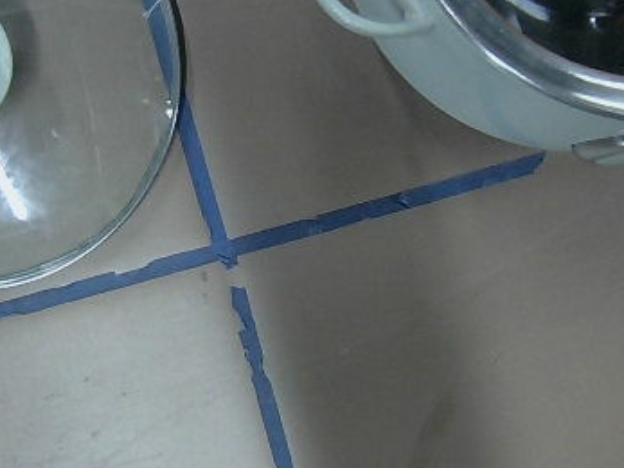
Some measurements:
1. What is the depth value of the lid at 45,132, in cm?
45.2
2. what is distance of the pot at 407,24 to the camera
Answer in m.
0.348
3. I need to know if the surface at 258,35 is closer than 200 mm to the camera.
no
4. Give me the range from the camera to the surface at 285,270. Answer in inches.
18.4
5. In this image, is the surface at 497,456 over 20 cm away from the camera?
yes
